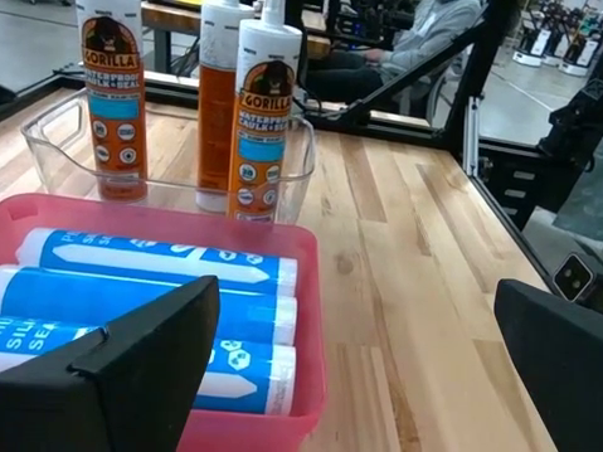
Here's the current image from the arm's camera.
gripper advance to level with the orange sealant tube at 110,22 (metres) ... 0.275
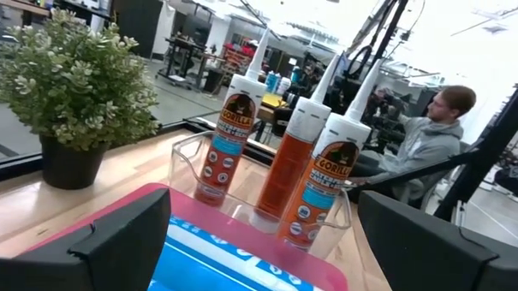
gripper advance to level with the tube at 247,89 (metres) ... 0.279
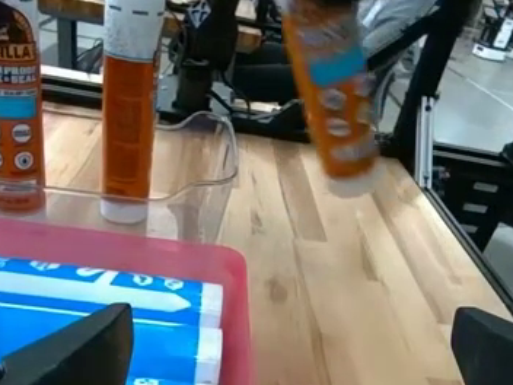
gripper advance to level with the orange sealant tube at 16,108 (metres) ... 0.292
